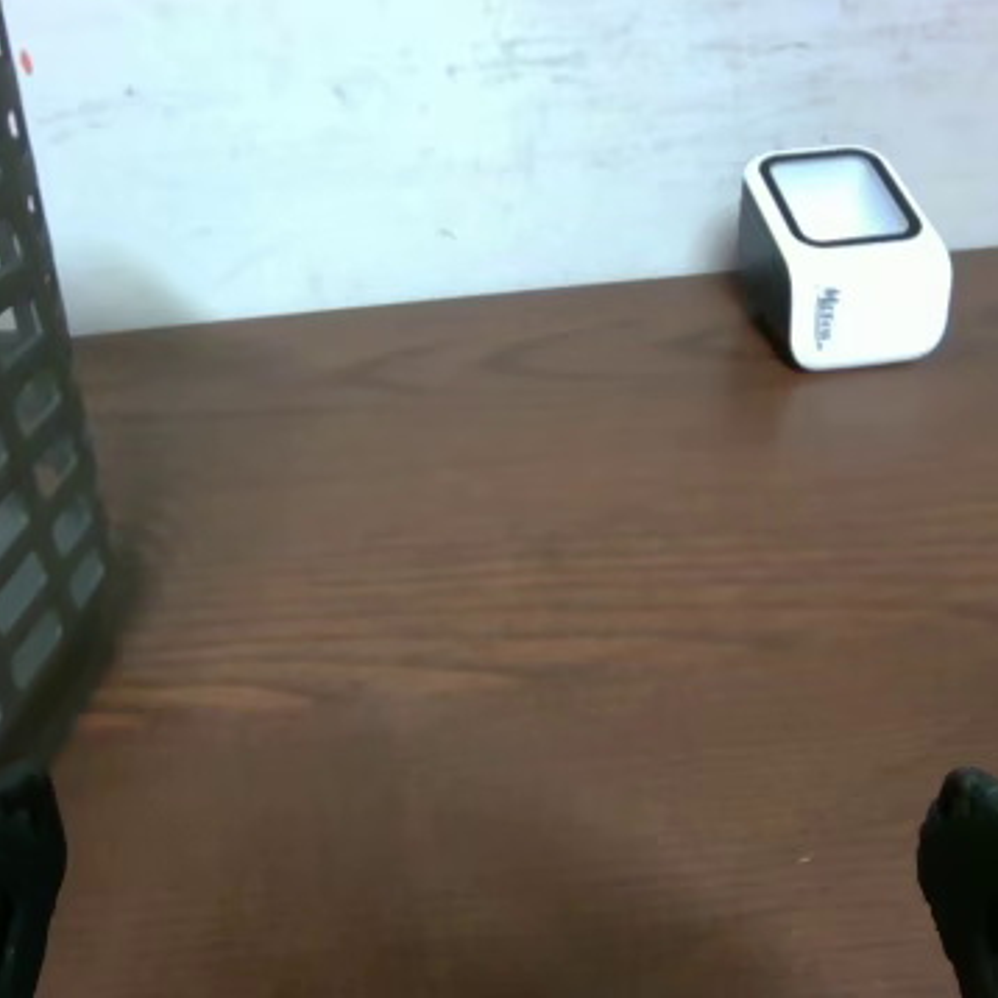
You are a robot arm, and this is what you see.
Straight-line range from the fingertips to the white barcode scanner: 43.4 cm.
